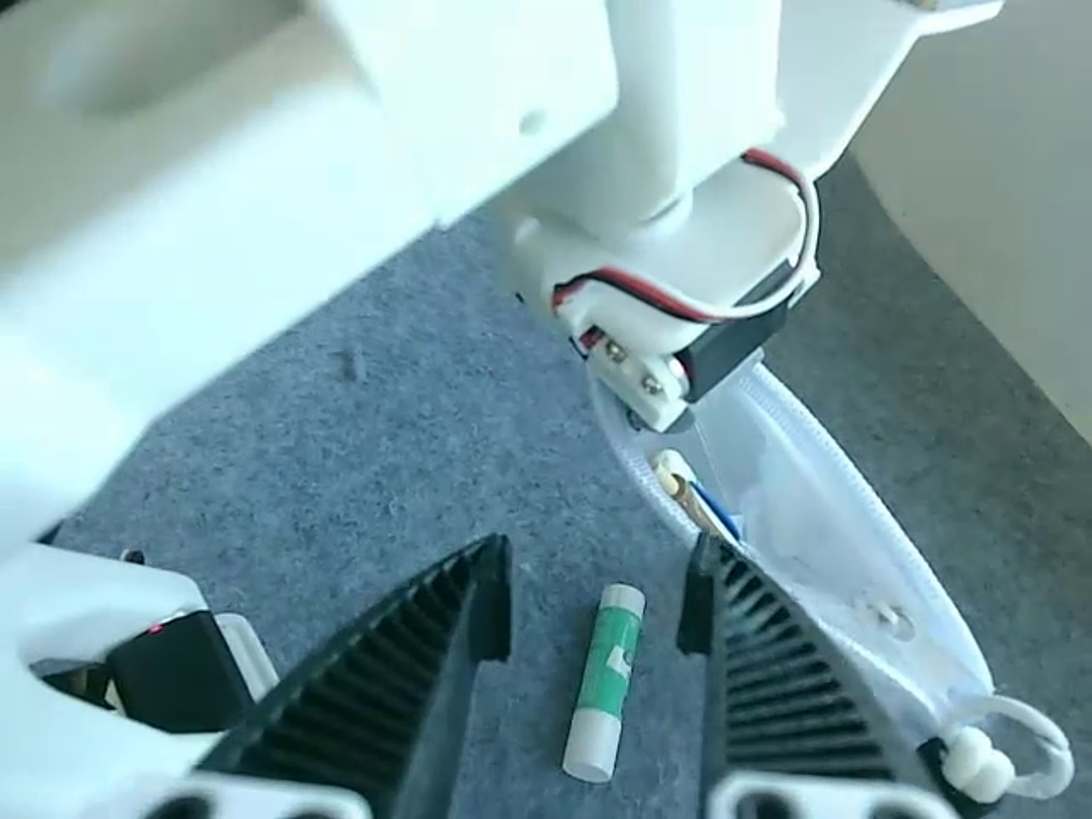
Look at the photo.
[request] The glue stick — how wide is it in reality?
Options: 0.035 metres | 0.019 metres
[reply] 0.019 metres
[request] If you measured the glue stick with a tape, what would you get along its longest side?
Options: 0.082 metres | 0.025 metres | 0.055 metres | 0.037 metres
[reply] 0.082 metres
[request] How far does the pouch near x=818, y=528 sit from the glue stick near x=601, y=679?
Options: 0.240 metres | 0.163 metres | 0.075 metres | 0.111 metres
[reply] 0.163 metres
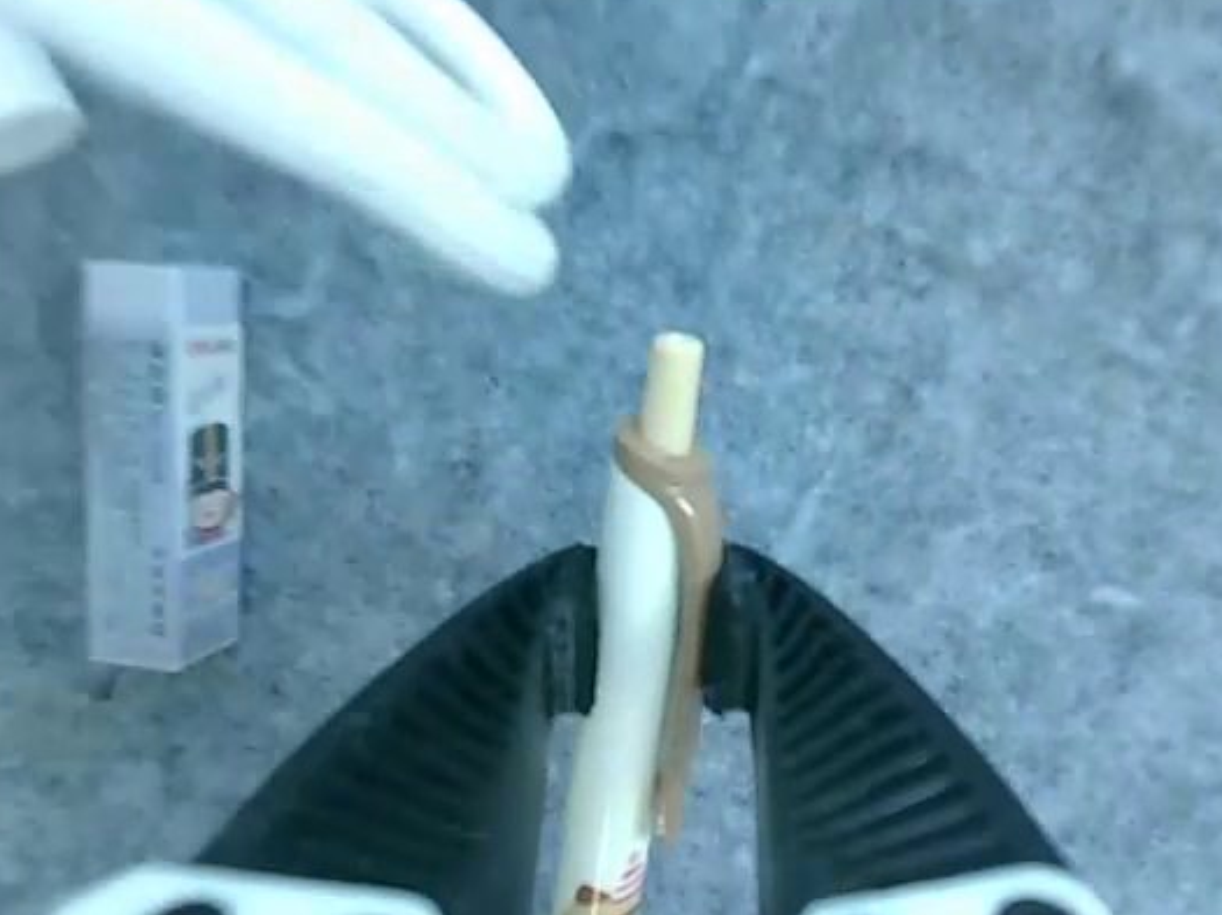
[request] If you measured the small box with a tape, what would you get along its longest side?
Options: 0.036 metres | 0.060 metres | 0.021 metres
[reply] 0.060 metres
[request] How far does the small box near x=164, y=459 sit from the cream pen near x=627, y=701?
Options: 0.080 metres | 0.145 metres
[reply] 0.080 metres
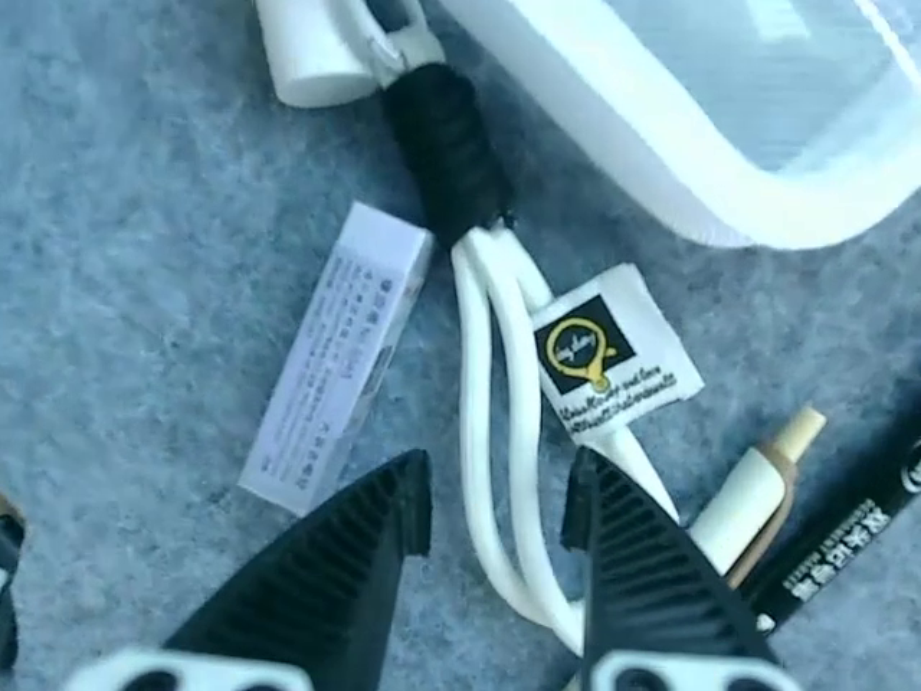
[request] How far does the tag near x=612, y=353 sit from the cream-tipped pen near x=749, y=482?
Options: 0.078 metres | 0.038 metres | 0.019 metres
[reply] 0.038 metres
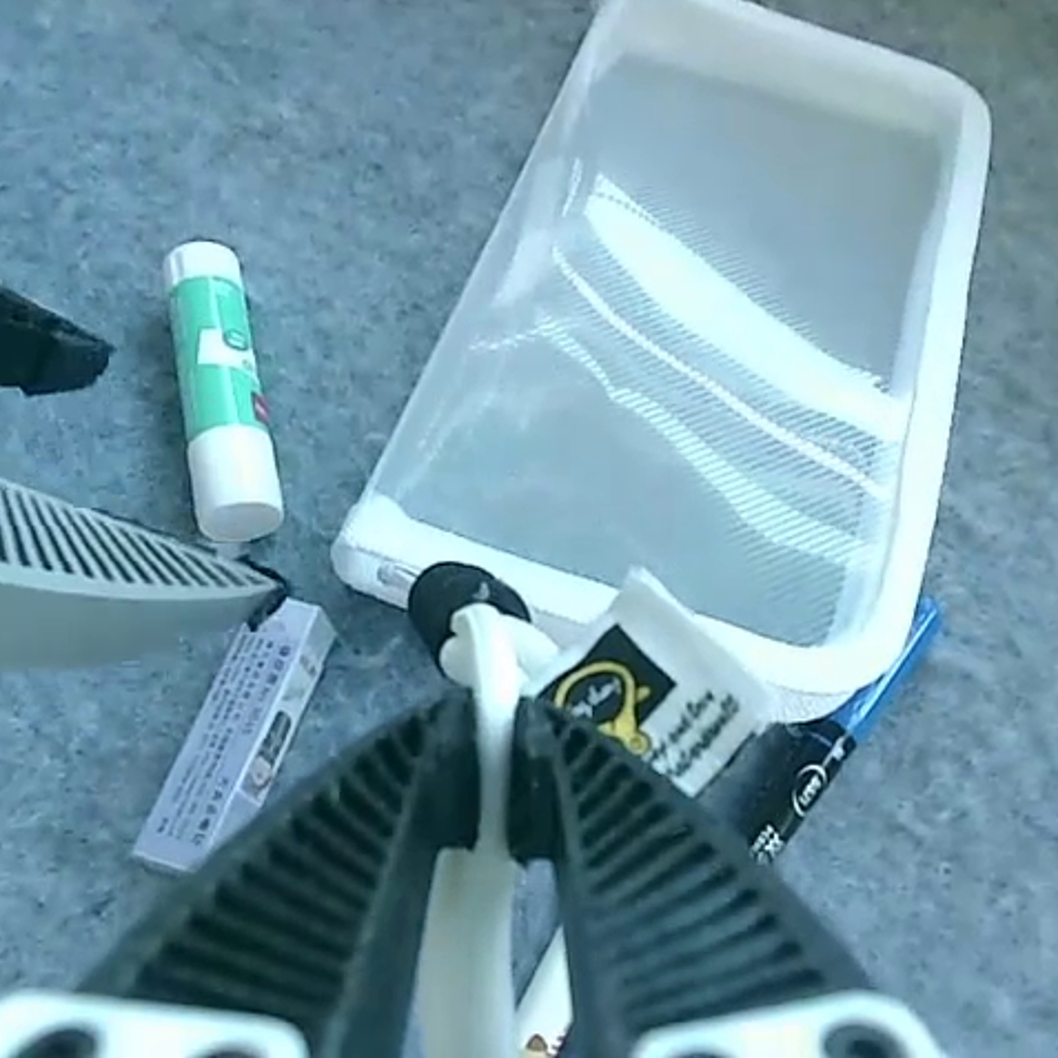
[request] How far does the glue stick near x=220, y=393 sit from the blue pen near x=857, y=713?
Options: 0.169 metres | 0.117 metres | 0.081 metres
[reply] 0.169 metres
